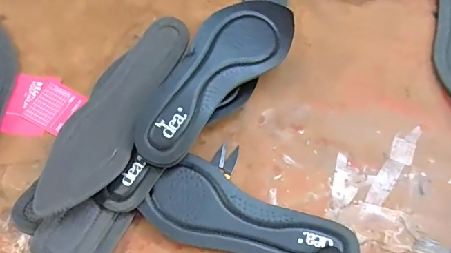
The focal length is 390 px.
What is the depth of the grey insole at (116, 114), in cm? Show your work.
Opposite edges: (159, 19), (60, 210)
Real size ≈ 21.5 cm
Size in the image = √((159 - 60)² + (210 - 19)²) = 215 px
Distance = focal length · real size / size in the image = 390 · 21.5 / 215 = 39.0 cm
